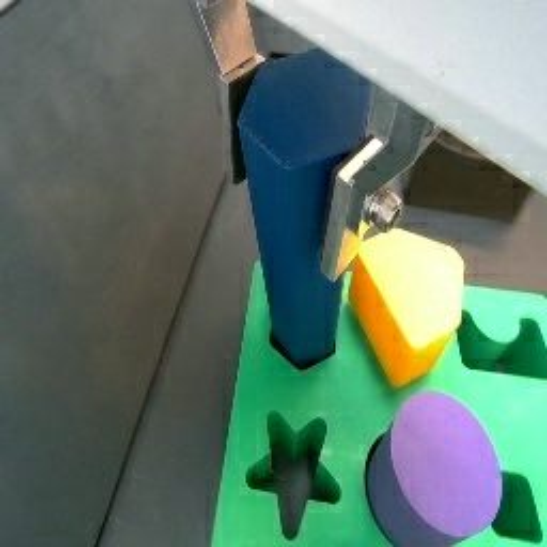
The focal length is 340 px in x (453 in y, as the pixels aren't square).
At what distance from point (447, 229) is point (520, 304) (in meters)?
0.119

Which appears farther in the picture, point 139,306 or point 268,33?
point 268,33

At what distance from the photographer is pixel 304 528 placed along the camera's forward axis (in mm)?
185

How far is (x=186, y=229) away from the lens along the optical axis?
34.1cm

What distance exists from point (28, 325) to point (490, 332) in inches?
12.77

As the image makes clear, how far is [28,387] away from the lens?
0.215 m

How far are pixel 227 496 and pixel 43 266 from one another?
17.6cm

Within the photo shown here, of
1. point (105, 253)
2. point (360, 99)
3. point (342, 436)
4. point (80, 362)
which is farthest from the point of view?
point (105, 253)

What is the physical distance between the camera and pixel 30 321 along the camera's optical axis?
0.224 m

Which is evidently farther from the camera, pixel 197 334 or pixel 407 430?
pixel 197 334

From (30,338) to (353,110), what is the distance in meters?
0.227

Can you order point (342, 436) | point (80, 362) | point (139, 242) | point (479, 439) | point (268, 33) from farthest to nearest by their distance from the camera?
point (268, 33)
point (139, 242)
point (80, 362)
point (342, 436)
point (479, 439)

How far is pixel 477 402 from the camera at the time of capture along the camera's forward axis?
218 mm

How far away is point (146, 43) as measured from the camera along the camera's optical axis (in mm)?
353

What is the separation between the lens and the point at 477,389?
0.730ft

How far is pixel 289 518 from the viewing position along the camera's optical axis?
0.753 feet

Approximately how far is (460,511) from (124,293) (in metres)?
0.251

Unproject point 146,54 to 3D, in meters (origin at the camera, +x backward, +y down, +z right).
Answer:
(-0.350, -0.175, -0.127)

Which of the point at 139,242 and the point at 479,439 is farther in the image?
the point at 139,242

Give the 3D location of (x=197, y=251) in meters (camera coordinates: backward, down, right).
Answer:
(-0.349, -0.019, -0.072)

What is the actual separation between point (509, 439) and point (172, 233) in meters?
0.292

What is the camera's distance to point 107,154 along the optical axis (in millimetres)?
293

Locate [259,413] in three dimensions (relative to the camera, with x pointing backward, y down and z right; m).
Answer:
(-0.219, 0.067, -0.005)
